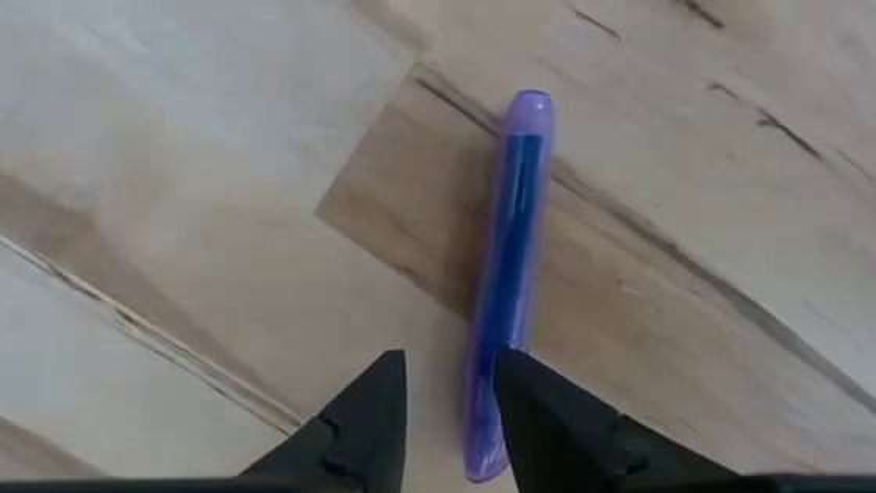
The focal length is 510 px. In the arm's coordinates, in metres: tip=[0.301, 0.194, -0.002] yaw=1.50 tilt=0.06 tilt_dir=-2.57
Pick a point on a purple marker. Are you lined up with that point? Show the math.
Purple marker: at (502, 291)
Spot straight below the gripper: (456, 359)
Error right in the image ≈ 0.009 m
Error up in the image ≈ 0.018 m
Image right, in the arm's axes = (cos(yaw), sin(yaw)) = (cos(1.50), sin(1.50)) = (0.071, 0.997)
Image up, in the arm's axes = (-sin(yaw), cos(yaw)) = (-0.997, 0.071)
Move = error right · image right + error up · image up = 0.009 · (0.071, 0.997) + 0.018 · (-0.997, 0.071) = (-0.017, 0.010) m
New position = tip + move = (0.301, 0.194) + (-0.017, 0.010) = (0.284, 0.204) m
Distance to move = √((-0.017)² + 0.010²) = 0.01972 m
Lined up (within 0.02 m)? 0.01972 < 0.02, so yes
